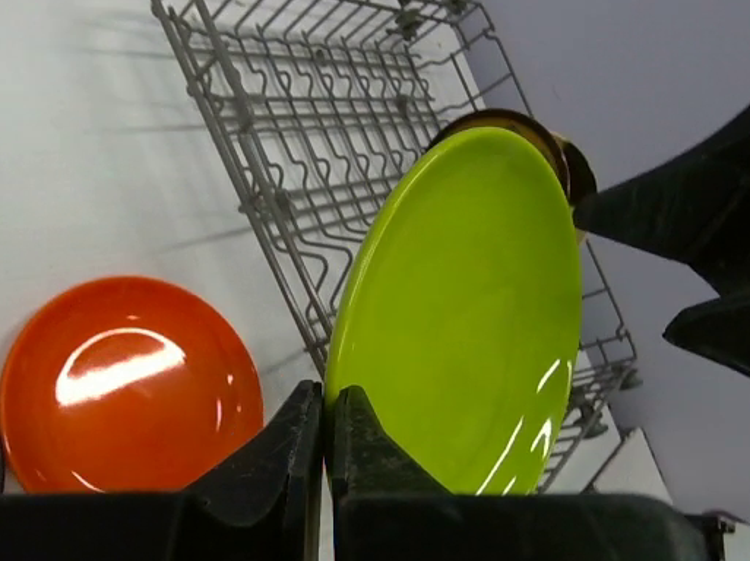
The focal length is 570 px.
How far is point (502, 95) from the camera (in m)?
0.826
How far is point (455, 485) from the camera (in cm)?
20.1
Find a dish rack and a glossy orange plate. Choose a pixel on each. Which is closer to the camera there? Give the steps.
Dish rack: pixel (326, 73), depth ≈ 54.2 cm
Glossy orange plate: pixel (132, 384), depth ≈ 32.6 cm
Depths: 32.6 < 54.2
Answer: glossy orange plate
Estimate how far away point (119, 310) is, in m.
0.328
